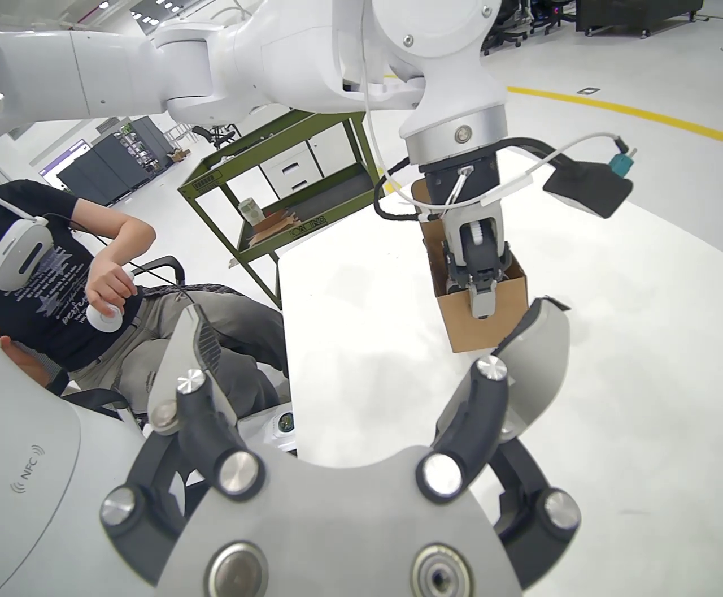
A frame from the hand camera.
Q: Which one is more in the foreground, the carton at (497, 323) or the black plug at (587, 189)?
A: the black plug
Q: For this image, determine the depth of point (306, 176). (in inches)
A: 70.2 inches
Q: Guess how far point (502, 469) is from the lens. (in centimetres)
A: 7.9 centimetres
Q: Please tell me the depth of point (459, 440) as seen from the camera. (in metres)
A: 0.065 metres
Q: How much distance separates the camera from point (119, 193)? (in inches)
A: 151.5 inches
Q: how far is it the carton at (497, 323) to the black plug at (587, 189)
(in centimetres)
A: 14.2 centimetres
